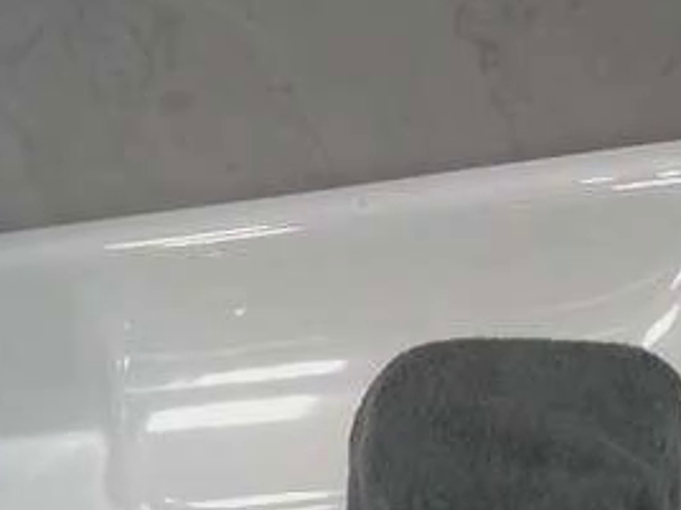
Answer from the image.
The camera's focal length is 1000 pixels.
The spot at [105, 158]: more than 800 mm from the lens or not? no
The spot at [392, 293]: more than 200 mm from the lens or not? yes
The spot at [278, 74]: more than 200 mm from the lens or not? yes
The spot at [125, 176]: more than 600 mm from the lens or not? no
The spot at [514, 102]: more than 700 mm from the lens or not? no
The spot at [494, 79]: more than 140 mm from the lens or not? yes
